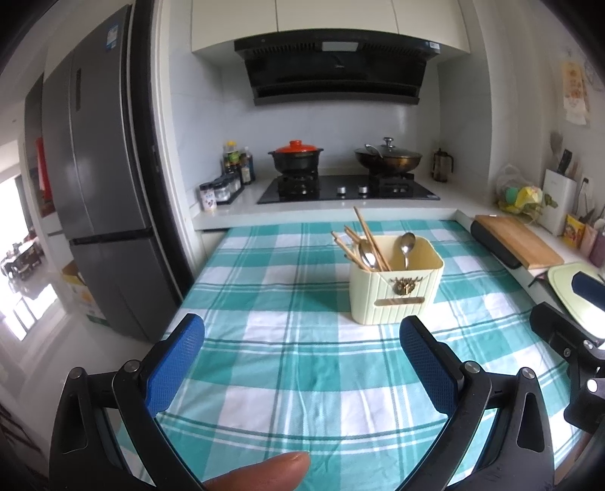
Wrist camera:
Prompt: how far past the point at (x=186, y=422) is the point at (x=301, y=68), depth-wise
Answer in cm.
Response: About 61.2 cm.

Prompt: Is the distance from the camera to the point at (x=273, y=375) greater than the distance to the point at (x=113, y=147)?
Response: No.

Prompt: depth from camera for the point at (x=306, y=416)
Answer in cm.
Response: About 27.3 cm.

